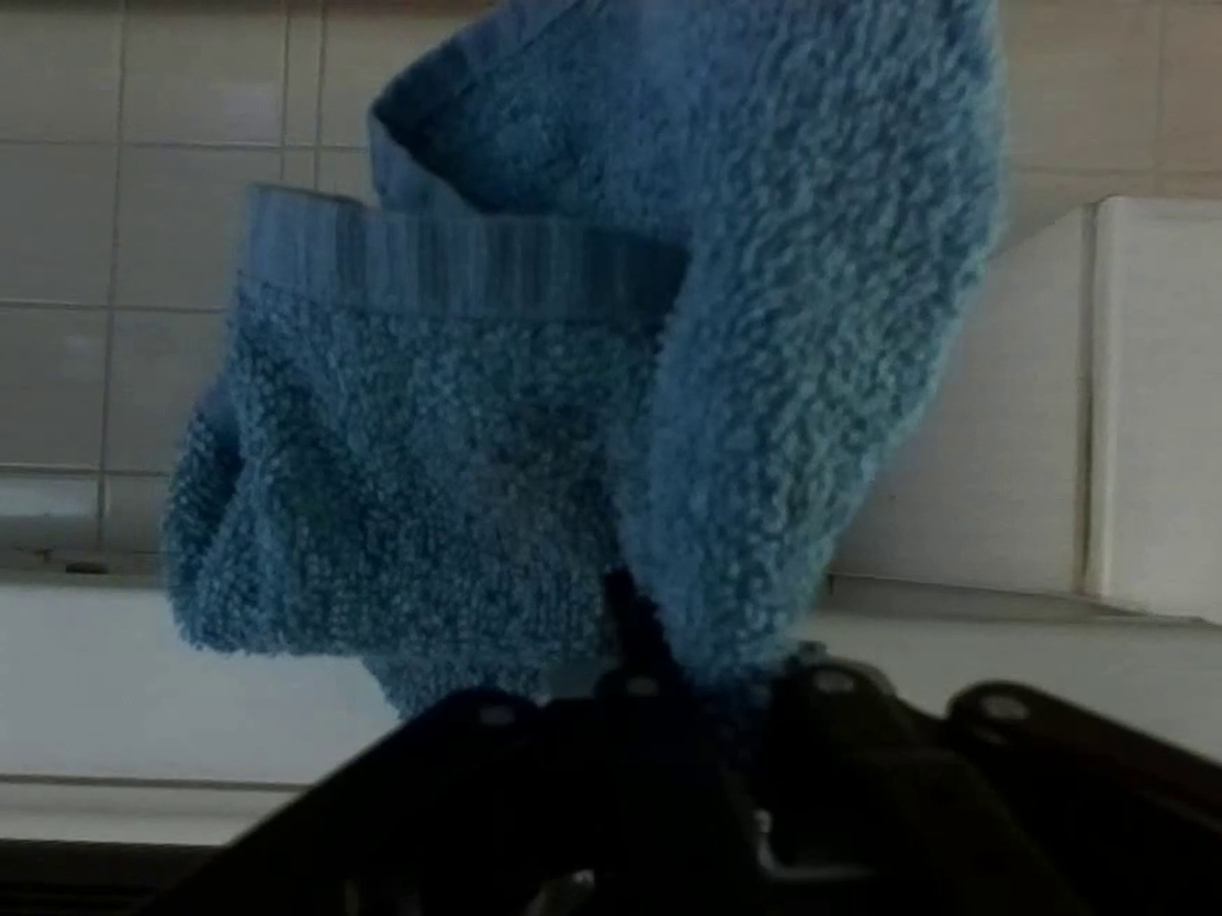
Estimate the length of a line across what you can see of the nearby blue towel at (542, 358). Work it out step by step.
Physical span ≈ 10.3 cm
Endpoints: (224, 358), (943, 358)
Apparent span = 943 - 224 = 719 px
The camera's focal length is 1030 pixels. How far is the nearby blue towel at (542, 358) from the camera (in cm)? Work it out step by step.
Distance = focal length · physical span / apparent span = 1030 · 10.3 / 719 = 14.8 cm
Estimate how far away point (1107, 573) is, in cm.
41.2
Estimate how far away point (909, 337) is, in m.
0.122
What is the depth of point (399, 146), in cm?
17.4
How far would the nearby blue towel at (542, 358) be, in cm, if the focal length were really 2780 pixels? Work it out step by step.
Distance = focal length · physical span / apparent span = 2780 · 10.3 / 719 = 39.8 cm
